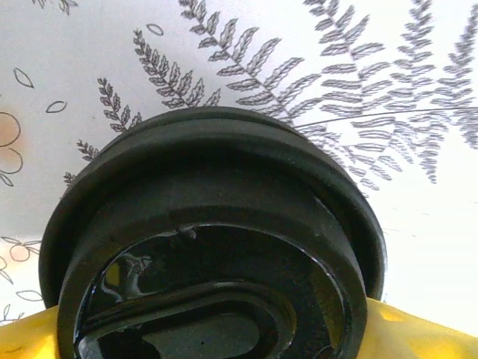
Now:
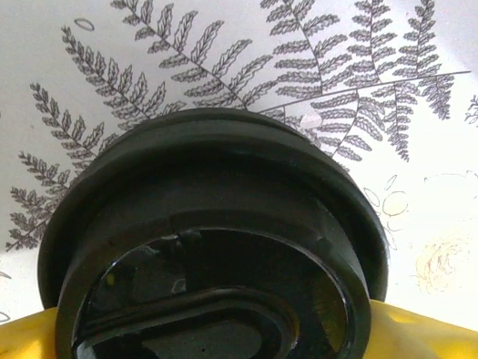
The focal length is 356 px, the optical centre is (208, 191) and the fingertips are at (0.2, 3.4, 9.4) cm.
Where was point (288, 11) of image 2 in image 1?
[339, 35]
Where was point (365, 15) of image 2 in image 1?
[409, 46]
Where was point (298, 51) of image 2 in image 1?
[344, 73]
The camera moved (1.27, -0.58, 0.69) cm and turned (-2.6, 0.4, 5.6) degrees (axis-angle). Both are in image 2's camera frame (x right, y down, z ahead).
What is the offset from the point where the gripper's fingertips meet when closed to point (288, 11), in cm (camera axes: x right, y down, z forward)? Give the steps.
Match in image 1: (339, 35)
Lens distortion: small
With the camera's turn undone = (339, 35) rotated by (2.6, -0.4, -5.6) degrees = (322, 3)
Parallax in x = 322 − 288 = 34 px
Pixels from centre = 322 − 208 = 114 px
Depth = (focal length × move right − pixels from centre × move ahead) ÷ parallax = (356 × 1.27 − 114 × 0.69) ÷ 34 = (452.12 − 78.66) ÷ 34 = 373.46 ÷ 34 = 11.0 cm
Right of the camera = (x − centre x) × depth ÷ focal length = (288 − 208) × 11.0 ÷ 356 = 2.5 cm
Down from the camera = (y − centre y) × depth ÷ focal length = (11 − 191) × 11.0 ÷ 356 = -5.6 cm
Offset = (right, down, depth) − fingertips = (2.5, -5.6, 11.0) − (0.2, 3.4, 9.4) = (2.3, -9.0, 1.6) cm
Between the fingers? no
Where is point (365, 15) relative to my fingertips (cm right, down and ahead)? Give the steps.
Match in image 1: (409, 46)
Lens distortion: small
With the camera's turn undone = (409, 46) rotated by (2.6, -0.4, -5.6) degrees = (394, 8)
Parallax in x = 394 − 365 = 29 px
Pixels from centre = 394 − 208 = 186 px
Depth = (focal length × move right − pixels from centre × move ahead) ÷ parallax = (356 × 1.27 − 186 × 0.69) ÷ 29 = (452.12 − 128.34) ÷ 29 = 323.78 ÷ 29 = 11.2 cm
Right of the camera = (x − centre x) × depth ÷ focal length = (365 − 208) × 11.2 ÷ 356 = 4.9 cm
Down from the camera = (y − centre y) × depth ÷ focal length = (15 − 191) × 11.2 ÷ 356 = -5.5 cm
Offset = (right, down, depth) − fingertips = (4.9, -5.5, 11.2) − (0.2, 3.4, 9.4) = (4.7, -8.9, 1.8) cm
Between the fingers? no
